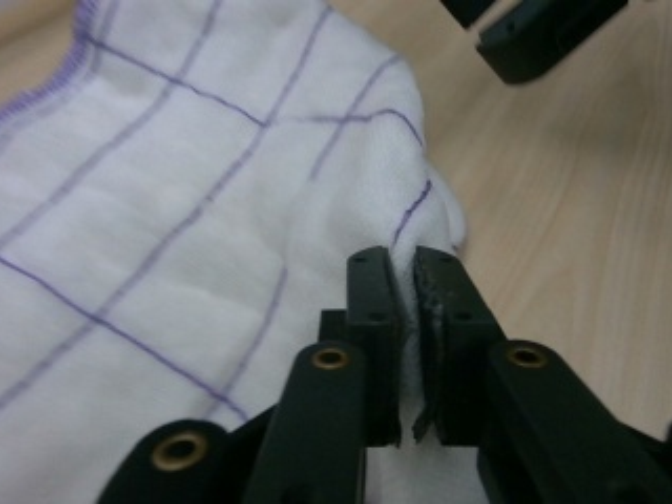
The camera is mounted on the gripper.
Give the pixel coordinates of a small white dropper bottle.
Can't see any small white dropper bottle.
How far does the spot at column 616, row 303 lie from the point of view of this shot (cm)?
14.4
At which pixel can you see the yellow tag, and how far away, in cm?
Yellow tag not found.
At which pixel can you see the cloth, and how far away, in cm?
column 129, row 211, 15.8 centimetres
